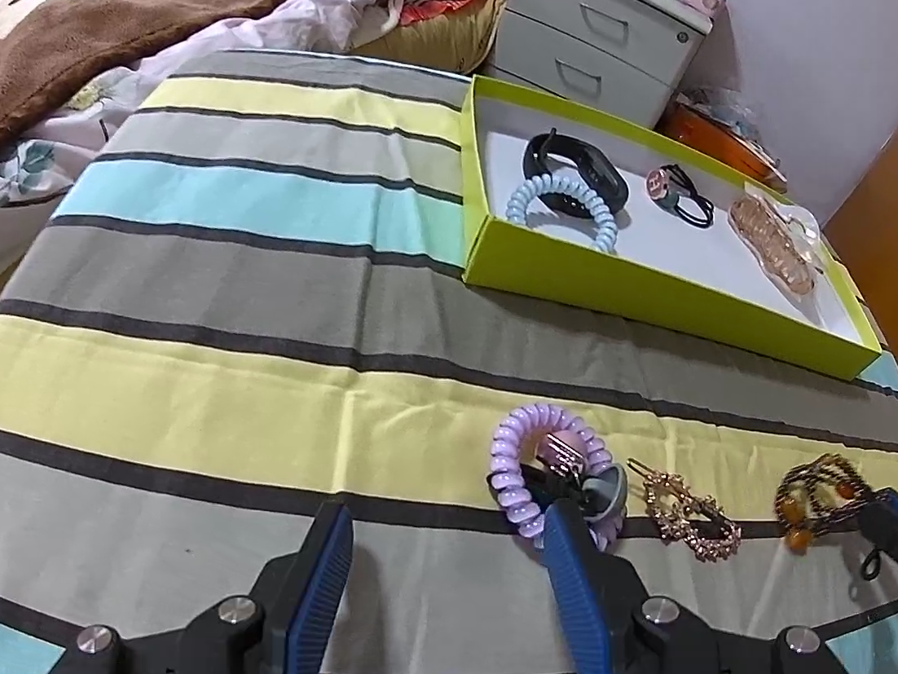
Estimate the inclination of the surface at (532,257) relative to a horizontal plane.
~88°.
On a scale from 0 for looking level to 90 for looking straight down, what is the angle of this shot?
~49°.
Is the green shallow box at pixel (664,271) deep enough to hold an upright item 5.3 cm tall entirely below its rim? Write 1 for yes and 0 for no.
0
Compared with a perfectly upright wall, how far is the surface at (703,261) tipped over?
~89°.
